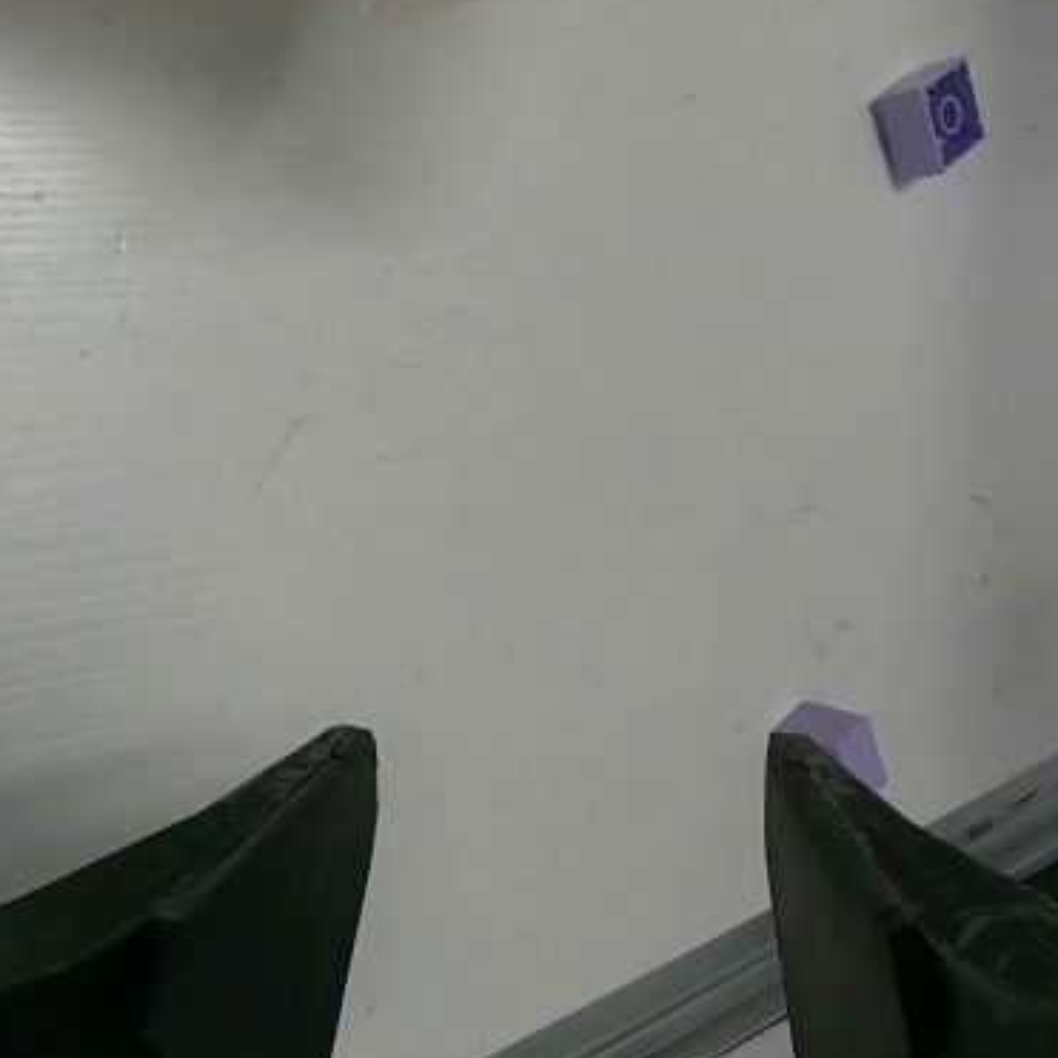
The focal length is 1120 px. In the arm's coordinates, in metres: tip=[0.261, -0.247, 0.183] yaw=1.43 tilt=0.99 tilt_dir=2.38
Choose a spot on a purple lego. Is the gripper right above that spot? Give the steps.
Purple lego: pixel (928, 118)
Where the gripper would land: (133, 628)
Offset right in the picture ≈ 0.275 m
Offset up in the picture ≈ 0.165 m
Picture right, in the arm's axes = (cos(yaw), sin(yaw)) = (cos(1.43), sin(1.43)) = (0.140, 0.990)
Picture up, in the arm's axes = (-sin(yaw), cos(yaw)) = (-0.990, 0.140)
Move = offset right * picture right + offset up * picture up = 0.275 * (0.140, 0.990) + 0.165 * (-0.990, 0.140) = (-0.125, 0.295) m
Goal = tip + move = (0.261, -0.247) + (-0.125, 0.295) = (0.136, 0.048) m
Length of the move = sqrt((-0.125)^2 + 0.295^2) = 0.320 m
Lined up (within 0.02 m)? 0.320 >= 0.02, so no
